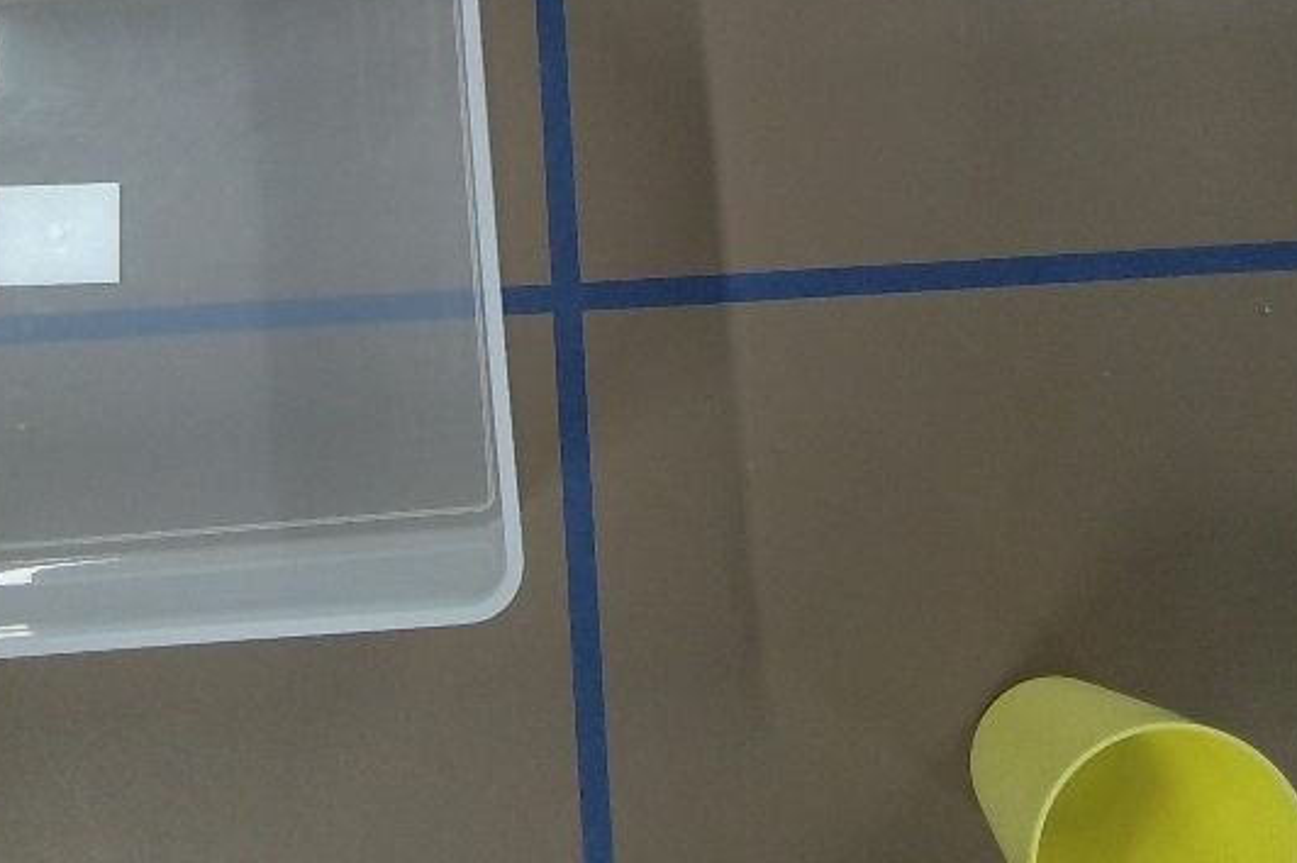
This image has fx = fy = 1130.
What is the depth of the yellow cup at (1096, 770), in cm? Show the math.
Actual span ≈ 8.9 cm
Edges: (971, 770), (1278, 770)
Span in pixels = 1278 - 971 = 307 px
Depth = focal length × actual span / span in pixels = 1130 × 8.9 / 307 = 32.8 cm
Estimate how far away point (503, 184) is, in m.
0.396
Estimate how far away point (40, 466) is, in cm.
38.8
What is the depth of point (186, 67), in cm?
39.8
